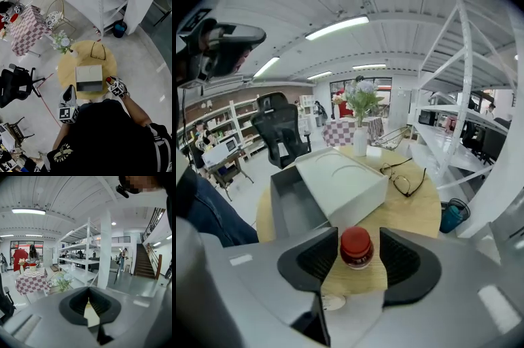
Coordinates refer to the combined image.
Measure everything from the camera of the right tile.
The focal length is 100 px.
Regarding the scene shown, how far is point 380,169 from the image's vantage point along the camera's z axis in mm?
353

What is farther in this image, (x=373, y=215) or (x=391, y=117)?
(x=391, y=117)

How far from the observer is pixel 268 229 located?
0.20m

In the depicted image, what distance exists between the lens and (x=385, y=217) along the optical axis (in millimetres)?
214

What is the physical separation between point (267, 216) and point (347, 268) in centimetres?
24.8

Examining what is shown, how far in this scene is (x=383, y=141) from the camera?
1.36 meters

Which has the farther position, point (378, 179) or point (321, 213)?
point (321, 213)

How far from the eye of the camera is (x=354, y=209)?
0.18 meters

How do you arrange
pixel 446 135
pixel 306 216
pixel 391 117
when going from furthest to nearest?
1. pixel 391 117
2. pixel 446 135
3. pixel 306 216

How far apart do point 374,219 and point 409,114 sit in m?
5.31

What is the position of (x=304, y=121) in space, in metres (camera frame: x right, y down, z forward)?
(-1.364, -1.550, 2.737)

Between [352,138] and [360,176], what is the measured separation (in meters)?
1.17

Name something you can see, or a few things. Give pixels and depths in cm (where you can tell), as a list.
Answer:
- round table (415,204): 23.0 cm
- box (345,185): 20.1 cm
- small bottle (356,249)

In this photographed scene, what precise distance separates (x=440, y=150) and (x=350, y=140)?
41.43 inches

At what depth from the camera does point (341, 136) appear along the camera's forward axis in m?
1.34

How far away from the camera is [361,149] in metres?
0.44

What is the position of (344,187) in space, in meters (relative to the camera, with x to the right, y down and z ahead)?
(-0.011, 0.026, 0.198)

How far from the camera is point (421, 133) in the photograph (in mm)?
1290
